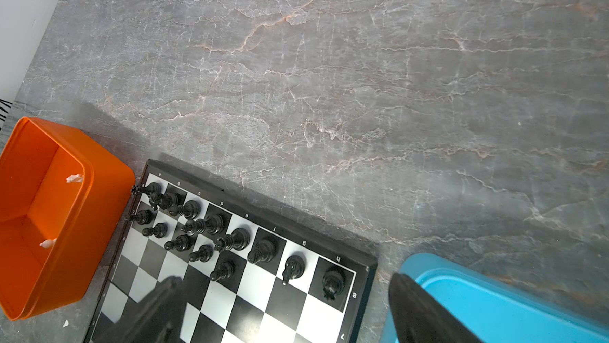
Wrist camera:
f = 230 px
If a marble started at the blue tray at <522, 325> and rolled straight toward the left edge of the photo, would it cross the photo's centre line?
yes
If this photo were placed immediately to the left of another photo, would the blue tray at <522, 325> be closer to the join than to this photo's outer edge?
yes
